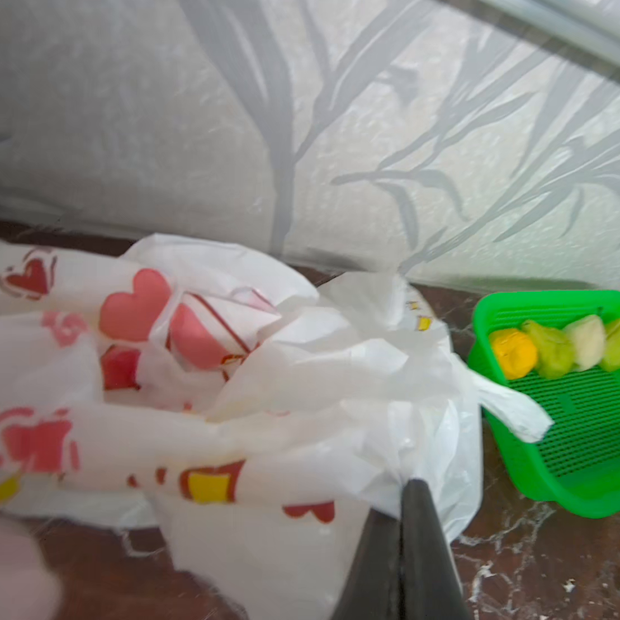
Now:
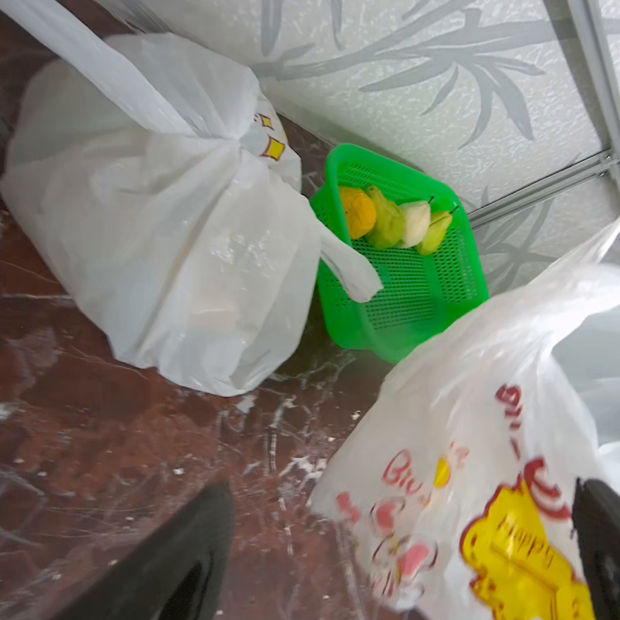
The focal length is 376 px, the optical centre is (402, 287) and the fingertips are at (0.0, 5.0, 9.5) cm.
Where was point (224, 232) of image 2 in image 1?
[404, 412]
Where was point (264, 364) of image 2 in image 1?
[452, 520]
